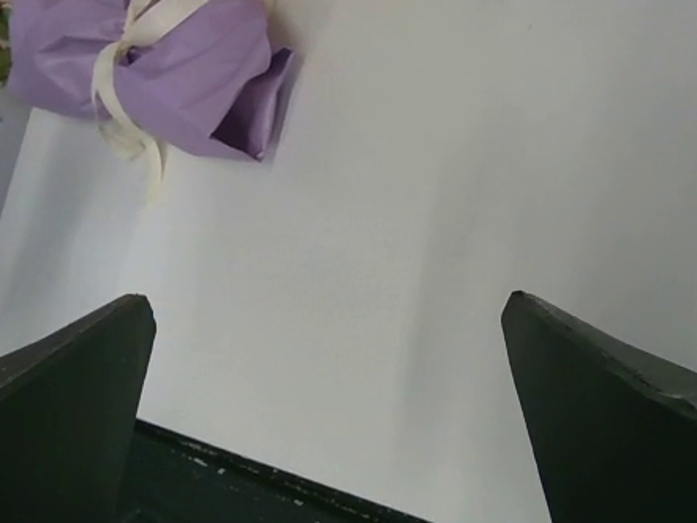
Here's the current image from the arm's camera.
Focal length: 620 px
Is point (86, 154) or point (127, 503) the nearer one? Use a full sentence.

Of point (86, 154) and point (127, 503), the one in front from the camera's view is point (127, 503).

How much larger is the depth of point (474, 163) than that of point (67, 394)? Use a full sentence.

Point (474, 163) is farther from the camera than point (67, 394) by 30.1 cm.

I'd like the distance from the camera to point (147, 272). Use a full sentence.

From the lens, point (147, 272) is about 57.5 cm away.

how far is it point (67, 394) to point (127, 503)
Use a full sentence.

The 3D distance between point (67, 394) and point (127, 503) comes to 46.3 cm.

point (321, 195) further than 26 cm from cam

Yes

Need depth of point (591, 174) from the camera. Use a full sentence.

Point (591, 174) sits 35.8 cm from the camera.

